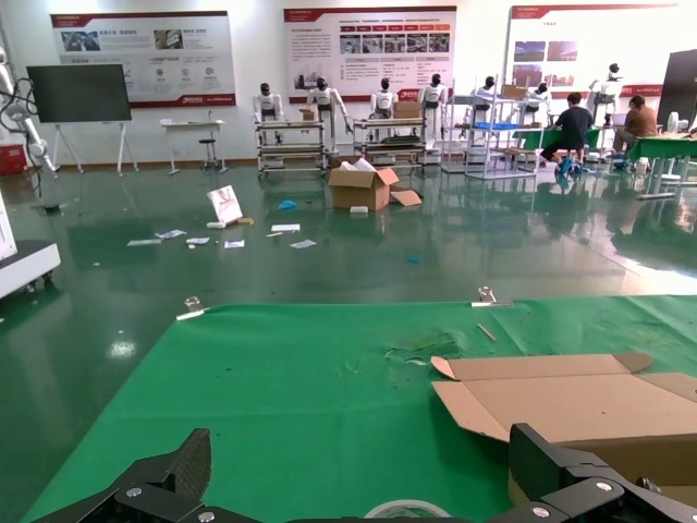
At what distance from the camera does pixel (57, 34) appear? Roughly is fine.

Pixel (57, 34) is at a depth of 529 centimetres.

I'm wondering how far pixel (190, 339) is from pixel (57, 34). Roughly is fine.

Measured in 3D, the distance from pixel (57, 34) to pixel (190, 339) is 640 centimetres.

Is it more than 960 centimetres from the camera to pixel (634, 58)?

No.

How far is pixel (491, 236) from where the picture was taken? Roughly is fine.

Pixel (491, 236) sits 346 centimetres from the camera.

